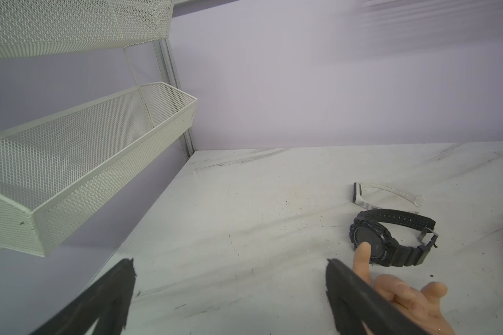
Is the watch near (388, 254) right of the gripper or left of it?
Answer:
I'm going with right.
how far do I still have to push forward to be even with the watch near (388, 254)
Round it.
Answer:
Still 11cm.
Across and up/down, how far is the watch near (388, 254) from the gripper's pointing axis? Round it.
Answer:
Go 20cm right and 12cm down.
